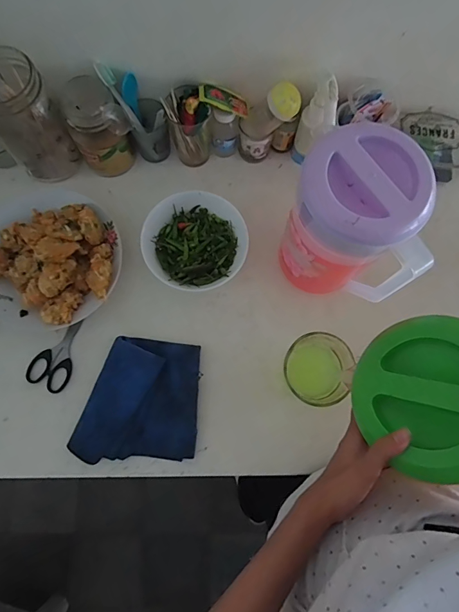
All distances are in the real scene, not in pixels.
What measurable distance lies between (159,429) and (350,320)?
0.295m

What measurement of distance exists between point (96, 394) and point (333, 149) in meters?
0.414

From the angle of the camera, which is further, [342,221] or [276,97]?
[276,97]

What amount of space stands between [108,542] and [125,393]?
984mm

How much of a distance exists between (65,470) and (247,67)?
2.247 feet

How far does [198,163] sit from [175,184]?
4.7 centimetres

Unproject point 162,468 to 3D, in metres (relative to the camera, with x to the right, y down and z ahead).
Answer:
(-0.088, 0.215, 0.512)

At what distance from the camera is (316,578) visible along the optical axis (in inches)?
13.38

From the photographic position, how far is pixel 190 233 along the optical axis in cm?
55.9

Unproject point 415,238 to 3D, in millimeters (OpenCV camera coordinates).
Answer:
(178, -64, 372)

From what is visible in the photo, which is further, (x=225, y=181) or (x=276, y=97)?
(x=225, y=181)

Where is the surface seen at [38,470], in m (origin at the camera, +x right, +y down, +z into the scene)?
(-0.247, 0.213, 0.504)

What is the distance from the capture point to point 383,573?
0.861ft

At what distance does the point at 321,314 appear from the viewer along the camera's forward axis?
1.789 feet

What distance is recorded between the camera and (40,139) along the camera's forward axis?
54.4 cm

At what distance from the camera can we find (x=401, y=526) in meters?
0.324

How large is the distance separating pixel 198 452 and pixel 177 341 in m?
0.152

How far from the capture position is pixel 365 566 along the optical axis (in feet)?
0.884

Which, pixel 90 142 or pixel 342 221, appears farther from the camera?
pixel 90 142

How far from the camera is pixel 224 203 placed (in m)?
0.549

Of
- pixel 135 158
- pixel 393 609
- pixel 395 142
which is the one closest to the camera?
pixel 393 609

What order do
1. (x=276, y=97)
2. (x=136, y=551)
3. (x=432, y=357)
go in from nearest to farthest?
(x=432, y=357) < (x=276, y=97) < (x=136, y=551)

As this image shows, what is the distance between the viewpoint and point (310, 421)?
52.2cm
